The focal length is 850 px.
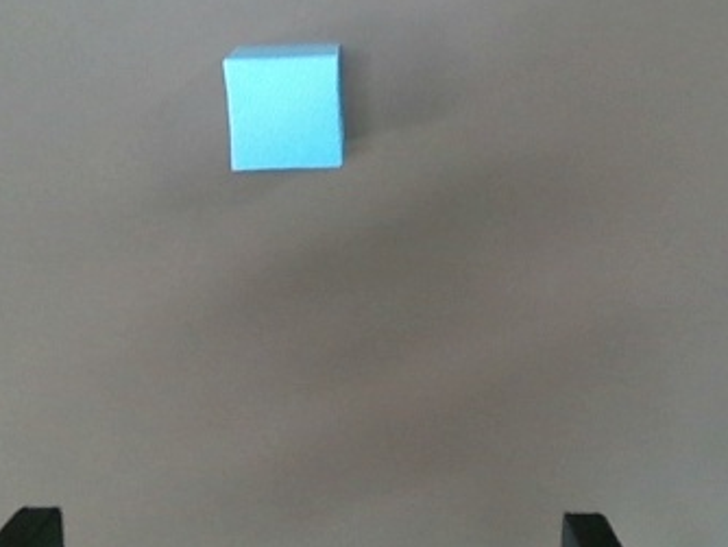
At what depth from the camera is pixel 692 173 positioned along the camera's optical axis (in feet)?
1.707

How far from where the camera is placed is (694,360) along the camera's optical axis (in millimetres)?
567

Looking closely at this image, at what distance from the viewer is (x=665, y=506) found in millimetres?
608

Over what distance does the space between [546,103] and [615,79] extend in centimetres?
4.4

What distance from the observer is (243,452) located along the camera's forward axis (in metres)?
0.582

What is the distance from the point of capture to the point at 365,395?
57.0cm

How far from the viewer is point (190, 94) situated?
495mm

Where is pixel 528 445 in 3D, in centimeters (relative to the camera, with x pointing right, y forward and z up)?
(11.3, 58.7, -11.7)

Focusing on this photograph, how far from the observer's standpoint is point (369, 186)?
518 mm

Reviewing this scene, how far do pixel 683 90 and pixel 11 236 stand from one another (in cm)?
42.1

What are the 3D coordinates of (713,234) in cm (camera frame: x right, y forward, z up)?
(22.3, 53.5, 2.5)

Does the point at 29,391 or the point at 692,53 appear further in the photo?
the point at 29,391

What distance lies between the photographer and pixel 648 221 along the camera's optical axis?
53.1 cm

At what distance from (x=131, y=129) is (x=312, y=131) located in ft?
0.413

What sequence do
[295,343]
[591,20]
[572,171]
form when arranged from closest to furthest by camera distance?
1. [591,20]
2. [572,171]
3. [295,343]

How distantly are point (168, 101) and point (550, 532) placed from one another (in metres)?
0.396

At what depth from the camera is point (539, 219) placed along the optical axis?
52.8cm

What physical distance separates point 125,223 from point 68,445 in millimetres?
164

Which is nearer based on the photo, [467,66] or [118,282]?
[467,66]

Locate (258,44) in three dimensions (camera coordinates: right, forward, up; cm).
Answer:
(-6.2, 48.5, 13.4)

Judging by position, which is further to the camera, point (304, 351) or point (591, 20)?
point (304, 351)

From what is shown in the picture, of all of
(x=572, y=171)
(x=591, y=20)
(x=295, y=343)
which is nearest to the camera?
(x=591, y=20)

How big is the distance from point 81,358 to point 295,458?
15.7 centimetres
